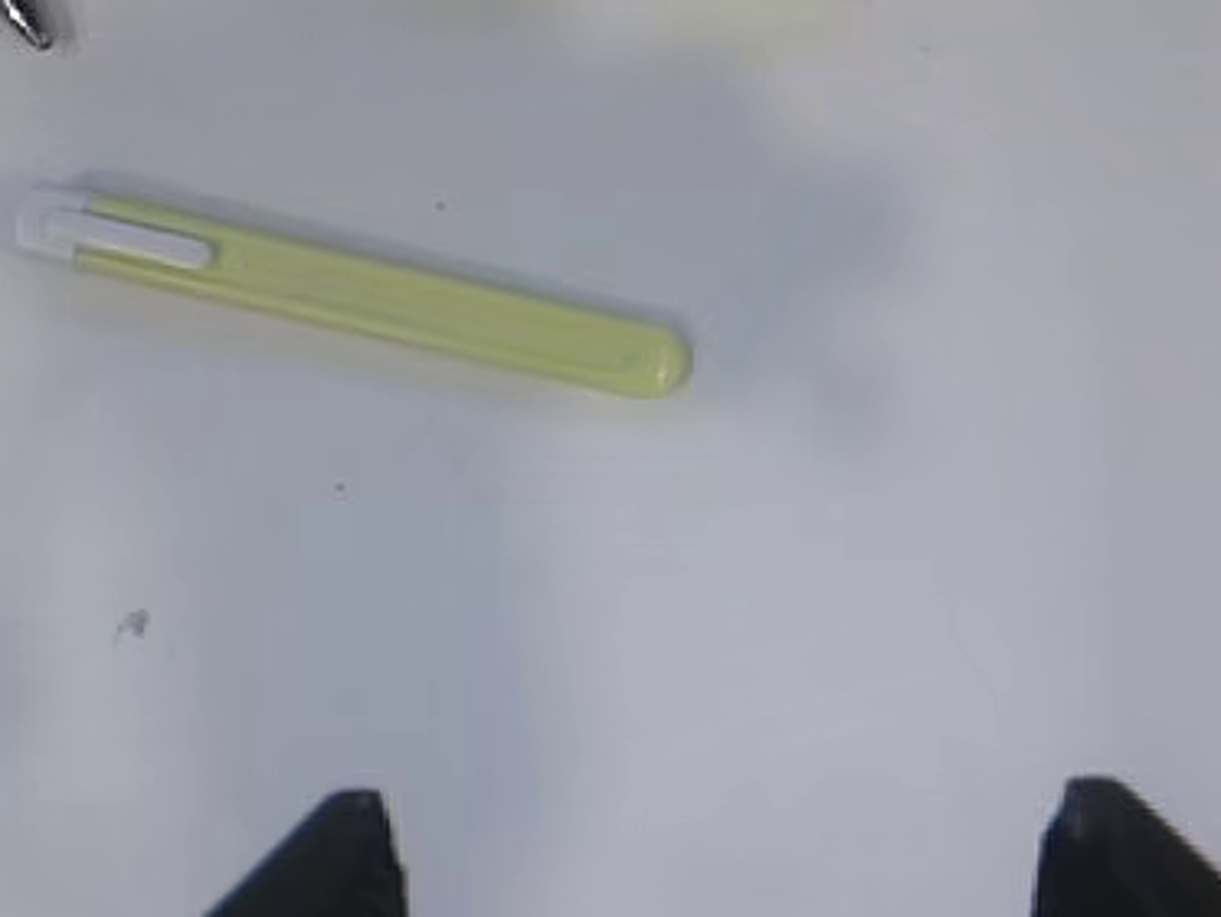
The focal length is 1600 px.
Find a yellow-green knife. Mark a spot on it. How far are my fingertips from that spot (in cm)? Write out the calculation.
Where the fingertips would meet: pixel (711, 831), depth ≈ 12.1 cm
Yellow-green knife: pixel (119, 237), depth ≈ 30.5 cm
Forward = object depth − fingertip depth = 30.5 − 12.1 = 18.4 cm
Right of the fingertips ≈ -11.3 cm
Down from the fingertips ≈ -7.4 cm
Distance = √(forward² + right² + down²) = √(18.4² + (-11.3)² + (-7.4)²) = 22.8 cm
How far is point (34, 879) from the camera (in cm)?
32.3
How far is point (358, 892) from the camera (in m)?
0.10
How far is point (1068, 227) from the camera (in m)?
0.32
